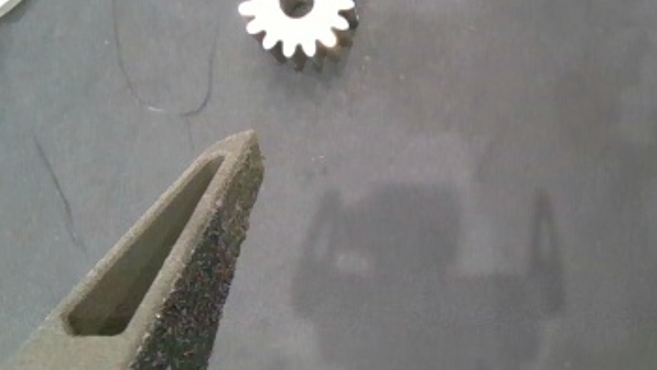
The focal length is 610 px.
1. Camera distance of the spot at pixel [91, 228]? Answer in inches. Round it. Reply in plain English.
Measured from the camera, the spot at pixel [91, 228] is 12 inches away.
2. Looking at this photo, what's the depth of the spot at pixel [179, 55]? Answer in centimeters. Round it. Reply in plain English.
The depth of the spot at pixel [179, 55] is 31 centimeters.
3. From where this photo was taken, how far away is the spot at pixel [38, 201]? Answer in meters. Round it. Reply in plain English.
Seen from the camera, the spot at pixel [38, 201] lies at a depth of 0.32 meters.
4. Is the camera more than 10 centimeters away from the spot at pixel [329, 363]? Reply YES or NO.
YES
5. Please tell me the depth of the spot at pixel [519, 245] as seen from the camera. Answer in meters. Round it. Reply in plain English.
The z-distance from the camera to the spot at pixel [519, 245] is 0.29 meters.
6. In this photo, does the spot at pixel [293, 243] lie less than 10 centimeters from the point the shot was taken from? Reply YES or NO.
NO
